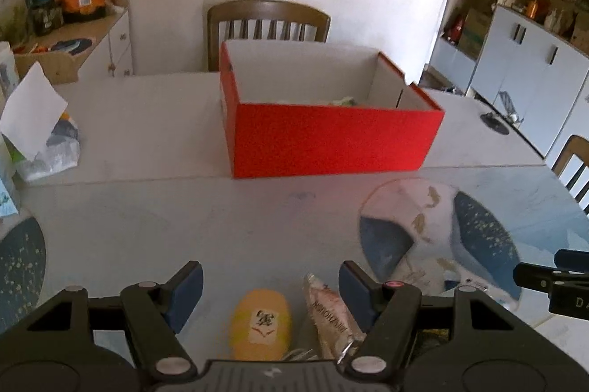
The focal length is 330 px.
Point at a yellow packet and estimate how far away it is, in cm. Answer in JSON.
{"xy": [261, 330], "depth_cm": 22.6}
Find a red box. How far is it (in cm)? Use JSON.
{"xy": [330, 134], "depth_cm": 38.6}
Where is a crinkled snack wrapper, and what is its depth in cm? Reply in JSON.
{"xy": [330, 314], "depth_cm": 25.2}
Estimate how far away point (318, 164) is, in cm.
42.2
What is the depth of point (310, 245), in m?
0.352
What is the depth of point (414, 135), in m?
0.412
